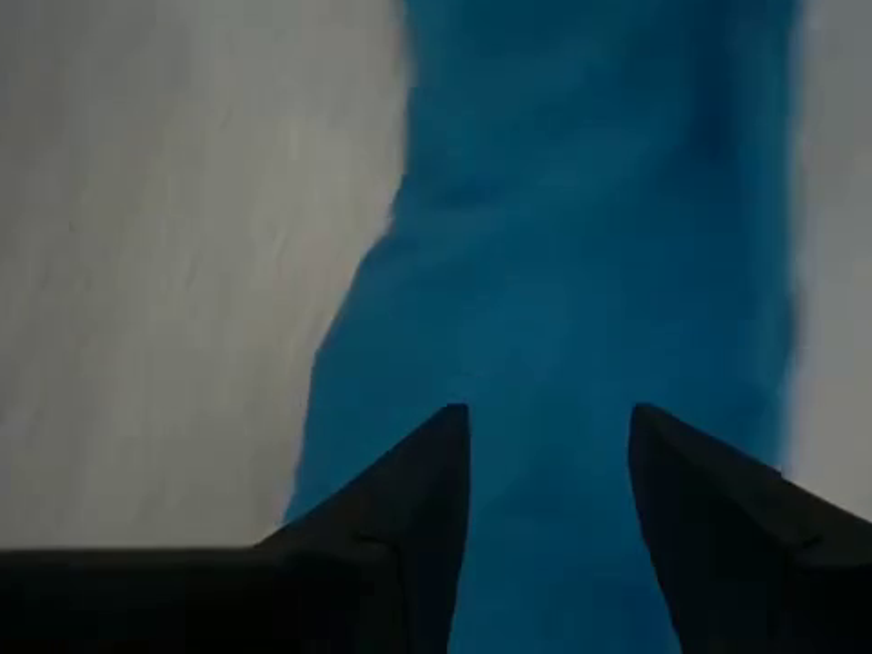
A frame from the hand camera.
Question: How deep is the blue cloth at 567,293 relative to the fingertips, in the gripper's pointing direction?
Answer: 8.3 cm.

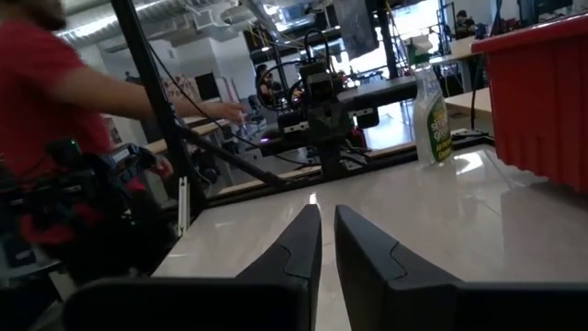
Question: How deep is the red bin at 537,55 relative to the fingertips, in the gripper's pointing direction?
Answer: 30.1 cm.

